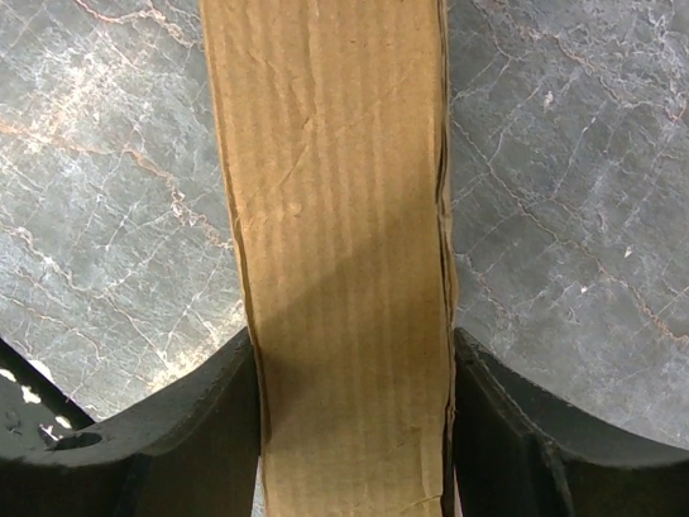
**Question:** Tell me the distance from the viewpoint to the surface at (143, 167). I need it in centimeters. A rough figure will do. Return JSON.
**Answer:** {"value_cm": 21}

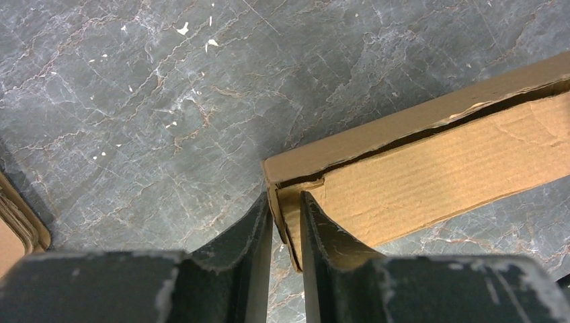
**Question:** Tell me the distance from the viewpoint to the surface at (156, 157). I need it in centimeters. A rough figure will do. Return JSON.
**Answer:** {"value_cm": 23}

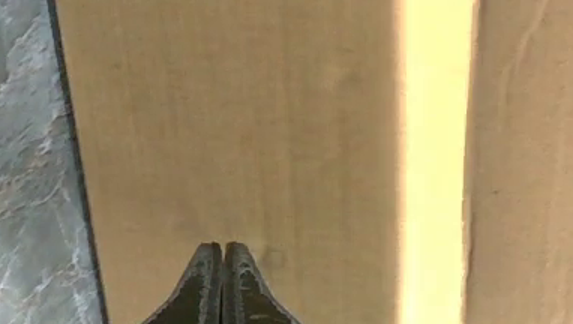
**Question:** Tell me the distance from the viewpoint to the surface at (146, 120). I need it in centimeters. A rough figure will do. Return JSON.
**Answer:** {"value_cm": 16}

